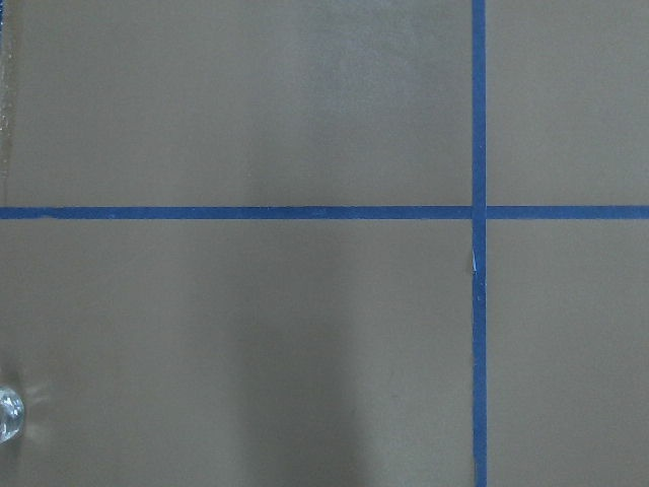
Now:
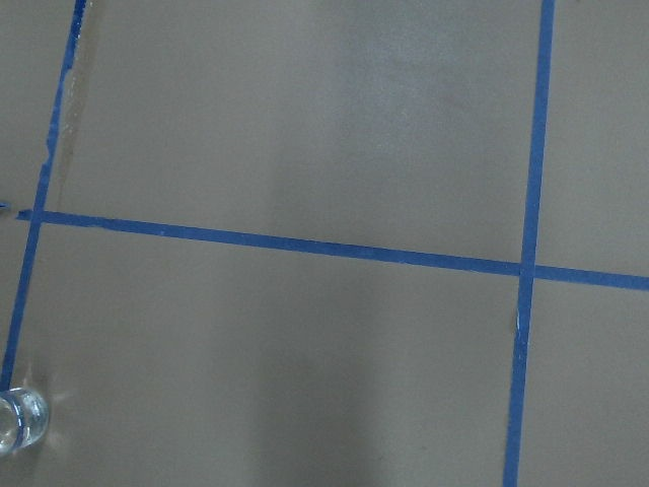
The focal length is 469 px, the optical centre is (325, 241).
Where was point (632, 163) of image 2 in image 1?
[574, 94]
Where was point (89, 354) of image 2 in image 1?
[56, 345]
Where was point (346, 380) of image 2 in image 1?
[312, 340]
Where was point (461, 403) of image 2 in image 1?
[427, 349]
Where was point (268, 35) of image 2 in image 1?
[196, 0]
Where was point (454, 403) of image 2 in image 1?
[420, 349]
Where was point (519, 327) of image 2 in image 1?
[476, 268]
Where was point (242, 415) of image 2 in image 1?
[215, 386]
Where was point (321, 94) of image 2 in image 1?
[258, 56]
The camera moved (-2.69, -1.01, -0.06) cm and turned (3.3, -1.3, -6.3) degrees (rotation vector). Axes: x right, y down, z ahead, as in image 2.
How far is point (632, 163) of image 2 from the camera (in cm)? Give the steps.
Match in image 1: (574, 94)
Lens distortion: small
Without the rotation = (574, 94) rotated by (-3.3, 1.3, 6.3) degrees = (597, 150)
Parallax in x = 597 - 632 = -35 px
Pixels from centre = 597 - 325 = 272 px
Depth = (focal length * move right - pixels from centre * move ahead) / parallax = (469 * (-2.69) - 272 * (-0.06)) / (-35) = (-1261.61 - (-16.32)) / (-35) = -1245.29 / (-35) = 35.6 cm
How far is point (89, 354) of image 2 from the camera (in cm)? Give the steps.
Match in image 1: (56, 345)
Lens distortion: small
Without the rotation = (56, 345) rotated by (-3.3, 1.3, 6.3) degrees = (55, 342)
Parallax in x = 55 - 89 = -34 px
Pixels from centre = 55 - 325 = -270 px
Depth = (focal length * move right - pixels from centre * move ahead) / parallax = (469 * (-2.69) - (-270) * (-0.06)) / (-34) = (-1261.61 - 16.2) / (-34) = -1277.81 / (-34) = 37.6 cm
